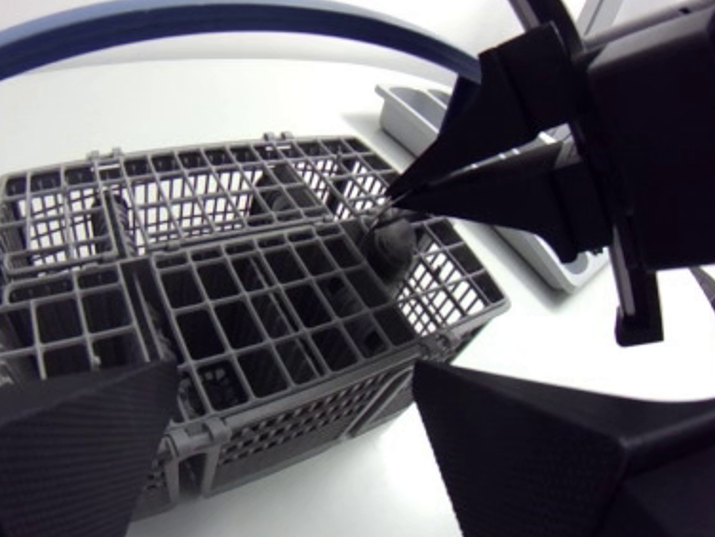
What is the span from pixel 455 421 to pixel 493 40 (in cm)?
111.8

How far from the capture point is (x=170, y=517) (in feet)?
0.603

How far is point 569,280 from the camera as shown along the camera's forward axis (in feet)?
1.356

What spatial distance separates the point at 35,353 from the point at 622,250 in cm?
19.6

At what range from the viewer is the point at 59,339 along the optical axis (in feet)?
0.410

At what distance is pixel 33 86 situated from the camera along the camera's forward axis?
1.329 ft

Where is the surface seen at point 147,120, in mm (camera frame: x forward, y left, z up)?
(420, 231, 166)

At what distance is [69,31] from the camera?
72mm

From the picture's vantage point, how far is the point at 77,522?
2.07 inches

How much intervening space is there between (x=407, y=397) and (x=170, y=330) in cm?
15.4

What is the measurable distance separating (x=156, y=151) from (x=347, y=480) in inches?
8.37

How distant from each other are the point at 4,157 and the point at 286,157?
0.318 metres

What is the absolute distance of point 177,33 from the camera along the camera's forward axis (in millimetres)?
91

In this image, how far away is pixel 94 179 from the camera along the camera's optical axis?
16.8 centimetres

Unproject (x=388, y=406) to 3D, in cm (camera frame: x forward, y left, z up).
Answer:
(24.1, -2.0, -8.0)

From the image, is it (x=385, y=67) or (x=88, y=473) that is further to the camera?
(x=385, y=67)

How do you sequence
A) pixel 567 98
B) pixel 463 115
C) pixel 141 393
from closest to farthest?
1. pixel 141 393
2. pixel 567 98
3. pixel 463 115

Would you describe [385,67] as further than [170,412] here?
Yes

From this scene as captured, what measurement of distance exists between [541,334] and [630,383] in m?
0.134

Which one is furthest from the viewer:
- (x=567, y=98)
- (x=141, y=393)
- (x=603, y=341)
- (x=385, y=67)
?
(x=385, y=67)

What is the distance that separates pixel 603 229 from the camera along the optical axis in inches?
4.81

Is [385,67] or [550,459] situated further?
[385,67]

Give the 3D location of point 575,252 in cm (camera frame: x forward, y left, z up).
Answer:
(12.7, -7.1, 0.5)
